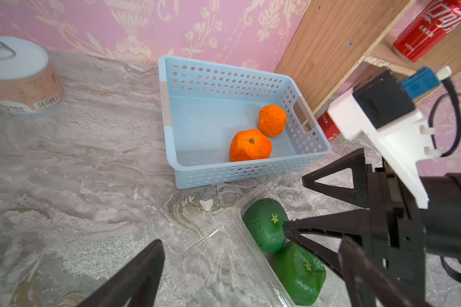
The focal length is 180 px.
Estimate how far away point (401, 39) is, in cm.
40.8
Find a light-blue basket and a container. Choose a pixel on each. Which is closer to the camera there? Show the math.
Light-blue basket: at (218, 96), depth ≈ 40.6 cm
Container: at (444, 14), depth ≈ 34.8 cm
Compare the depths: 34.8 < 40.6
Answer: container
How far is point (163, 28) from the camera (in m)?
0.374
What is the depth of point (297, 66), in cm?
46.3
